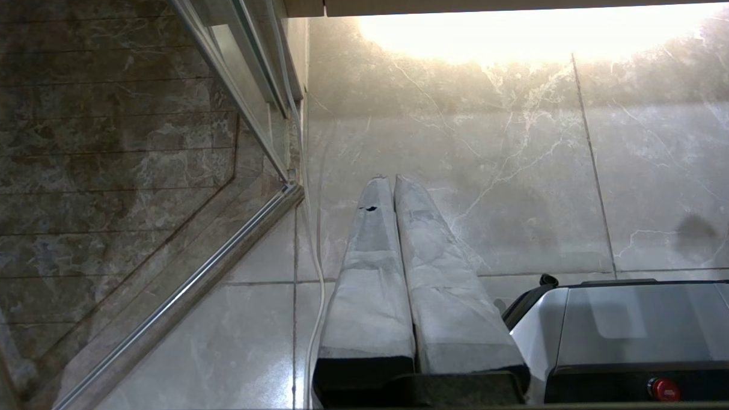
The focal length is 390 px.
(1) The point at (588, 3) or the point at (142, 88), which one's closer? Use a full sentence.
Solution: Looking at the point at (142, 88) and the point at (588, 3), what sits nearer the lens is the point at (588, 3).
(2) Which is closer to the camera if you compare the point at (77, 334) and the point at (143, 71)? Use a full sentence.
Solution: Measured from the camera, the closer of the point at (77, 334) and the point at (143, 71) is the point at (77, 334).
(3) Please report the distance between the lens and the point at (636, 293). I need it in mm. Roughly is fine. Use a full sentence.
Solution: From the lens, the point at (636, 293) is about 434 mm away.
